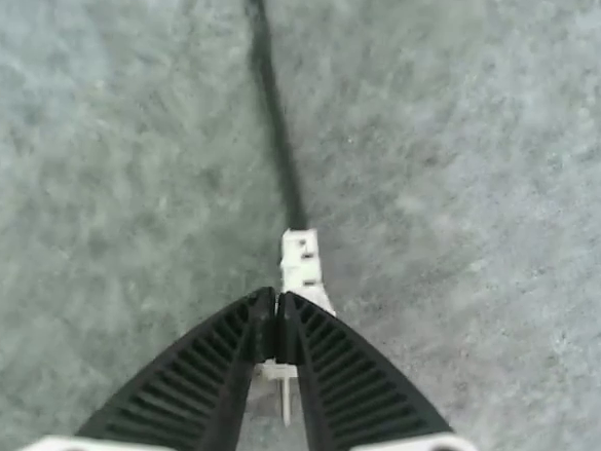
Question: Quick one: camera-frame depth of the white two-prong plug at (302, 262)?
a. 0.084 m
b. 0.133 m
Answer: b.

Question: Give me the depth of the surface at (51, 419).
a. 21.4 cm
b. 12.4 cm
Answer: b.

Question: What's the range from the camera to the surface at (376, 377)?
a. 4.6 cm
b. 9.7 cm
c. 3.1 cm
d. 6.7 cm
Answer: b.

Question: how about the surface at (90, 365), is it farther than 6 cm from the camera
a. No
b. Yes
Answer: b.

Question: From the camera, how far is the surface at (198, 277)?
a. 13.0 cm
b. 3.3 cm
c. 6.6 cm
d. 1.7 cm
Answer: a.

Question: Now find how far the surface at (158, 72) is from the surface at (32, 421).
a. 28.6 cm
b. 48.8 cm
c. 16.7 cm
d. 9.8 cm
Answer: d.

